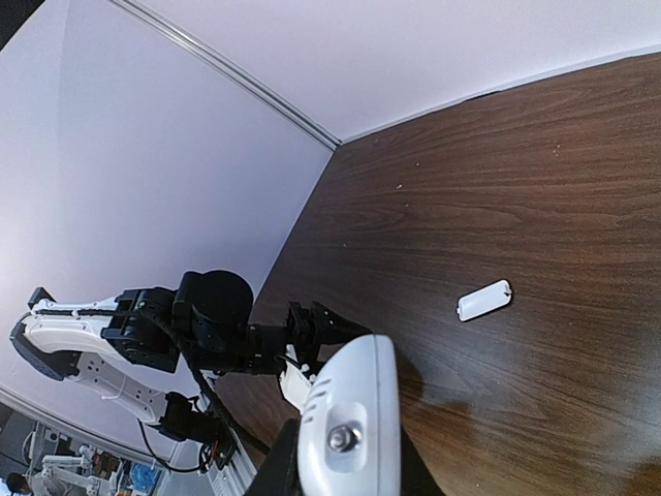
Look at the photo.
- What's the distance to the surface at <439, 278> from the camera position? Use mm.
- 404 millimetres
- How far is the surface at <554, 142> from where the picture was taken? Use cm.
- 34.9 centimetres
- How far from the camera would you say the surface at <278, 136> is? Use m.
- 0.911 metres
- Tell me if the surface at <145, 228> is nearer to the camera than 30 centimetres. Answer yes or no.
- No
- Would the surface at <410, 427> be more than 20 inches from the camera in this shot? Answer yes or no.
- No
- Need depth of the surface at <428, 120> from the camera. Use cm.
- 60.9 centimetres
